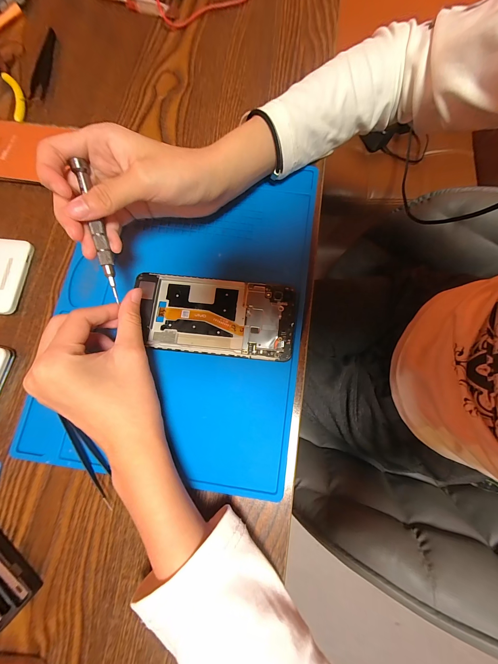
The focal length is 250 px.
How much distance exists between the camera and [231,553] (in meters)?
0.163

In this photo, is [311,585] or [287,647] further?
[311,585]

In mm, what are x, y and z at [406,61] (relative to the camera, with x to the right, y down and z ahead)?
(147, -253, 234)

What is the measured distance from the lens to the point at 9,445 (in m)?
0.214

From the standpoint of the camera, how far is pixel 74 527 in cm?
19.9

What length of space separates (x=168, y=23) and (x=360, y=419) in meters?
0.613

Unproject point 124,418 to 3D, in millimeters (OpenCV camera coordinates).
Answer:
(-84, 58, 168)

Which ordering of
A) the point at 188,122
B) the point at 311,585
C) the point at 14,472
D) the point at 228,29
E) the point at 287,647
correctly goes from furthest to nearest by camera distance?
the point at 311,585 > the point at 228,29 > the point at 188,122 > the point at 14,472 > the point at 287,647

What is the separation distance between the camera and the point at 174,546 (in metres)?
0.152

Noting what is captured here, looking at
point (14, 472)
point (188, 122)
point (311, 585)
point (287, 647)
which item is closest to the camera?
point (287, 647)

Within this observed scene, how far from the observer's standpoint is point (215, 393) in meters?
0.220

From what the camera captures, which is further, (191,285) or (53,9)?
(53,9)

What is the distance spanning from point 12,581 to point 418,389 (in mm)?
464

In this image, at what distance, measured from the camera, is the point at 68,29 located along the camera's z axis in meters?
0.324

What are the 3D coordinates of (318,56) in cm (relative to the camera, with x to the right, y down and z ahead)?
(8.5, -34.0, 30.8)

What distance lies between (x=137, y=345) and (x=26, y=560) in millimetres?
189

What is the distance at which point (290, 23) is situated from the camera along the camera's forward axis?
1.026ft

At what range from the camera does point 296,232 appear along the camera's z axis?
0.254 m

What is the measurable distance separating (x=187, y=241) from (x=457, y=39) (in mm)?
275

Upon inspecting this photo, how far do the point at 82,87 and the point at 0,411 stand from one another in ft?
1.242

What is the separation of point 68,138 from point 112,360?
0.506 ft

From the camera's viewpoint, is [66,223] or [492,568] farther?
[492,568]

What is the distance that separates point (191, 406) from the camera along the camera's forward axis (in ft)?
0.706
